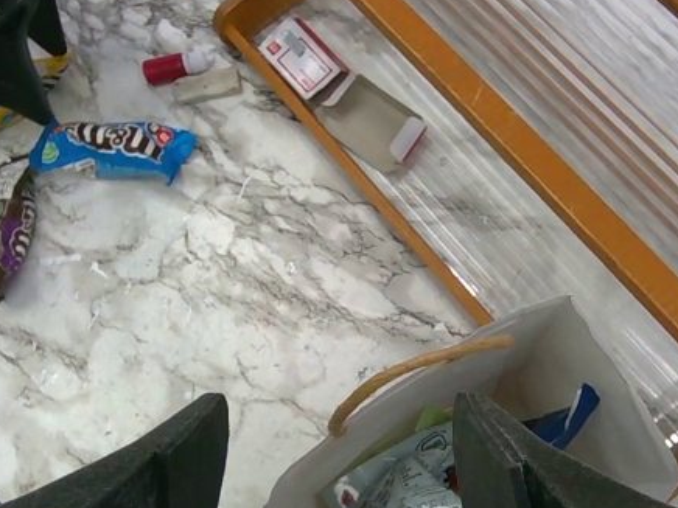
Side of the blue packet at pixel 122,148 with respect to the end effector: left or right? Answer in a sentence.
The side of the gripper that the blue packet at pixel 122,148 is on is the left.

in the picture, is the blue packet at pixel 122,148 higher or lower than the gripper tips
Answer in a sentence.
The blue packet at pixel 122,148 is higher in the picture.

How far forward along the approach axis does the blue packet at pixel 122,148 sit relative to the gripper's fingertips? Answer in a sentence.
In the pointing direction, the distance still to close between the jaws and the blue packet at pixel 122,148 is 322 millimeters.

